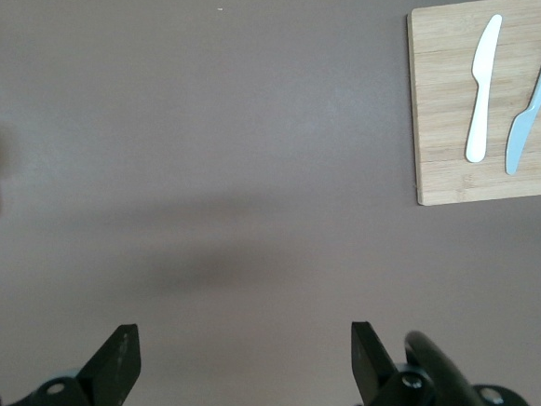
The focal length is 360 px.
Query: Depth of point x=372, y=169 from the viewer (cm)?
Result: 46.1 centimetres
Query: I'd like the distance from the camera to point x=49, y=130. Answer in cm.
Result: 46.3 centimetres
Query: how far away is point x=94, y=213 from the camera in this shot
Answer in cm.
Result: 47.7 centimetres
Query: Depth estimate for point x=526, y=354, please. Answer in cm.
Result: 49.0 centimetres
Query: What is the depth value of point x=196, y=372 (cm)?
Result: 50.4 centimetres
Query: In this image, is point x=296, y=132 over 23 centimetres away from the camera?
Result: Yes
